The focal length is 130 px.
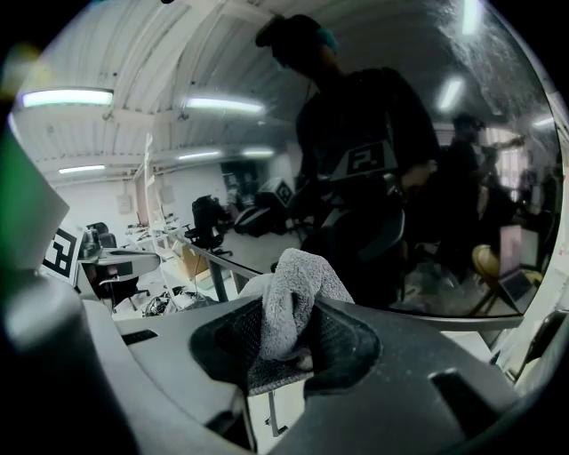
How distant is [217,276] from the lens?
61.5 cm
